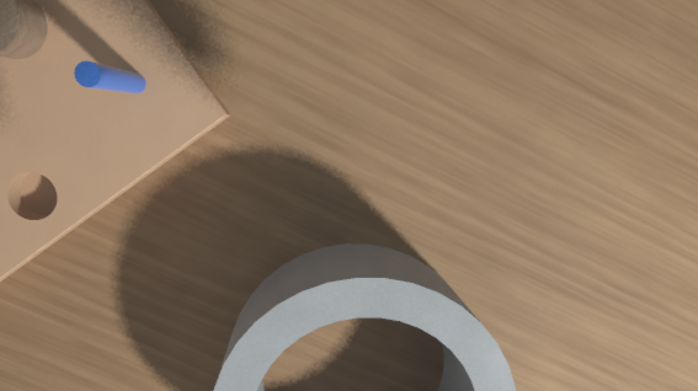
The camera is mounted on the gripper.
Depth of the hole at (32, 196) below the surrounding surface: 10 mm
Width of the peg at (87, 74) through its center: 7 mm
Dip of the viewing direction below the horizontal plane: 81°
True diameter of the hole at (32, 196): 18 mm
